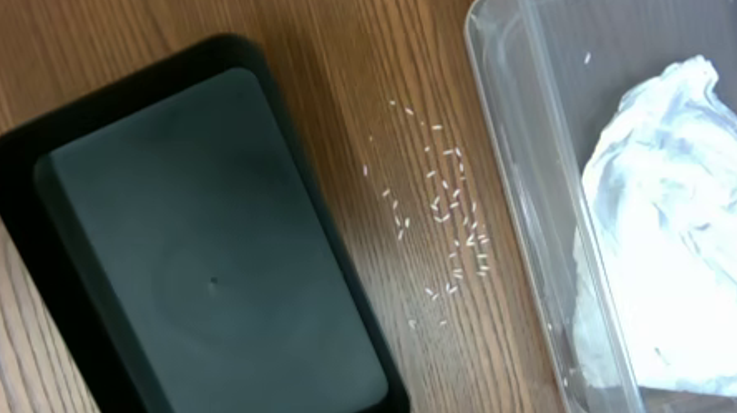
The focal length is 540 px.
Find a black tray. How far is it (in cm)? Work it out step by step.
Location: (153, 188)
Edge pixels: (65, 339), (332, 225)
Apparent size = √((332 − 65)² + (339 − 225)²) = 290 px
Actual size ≈ 19.3 cm
Depth = focal length × actual size ÷ apparent size = 540 × 19.3 ÷ 290 = 35.9 cm
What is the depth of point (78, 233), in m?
0.368
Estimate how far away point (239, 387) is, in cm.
38.3
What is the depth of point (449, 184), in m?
0.361
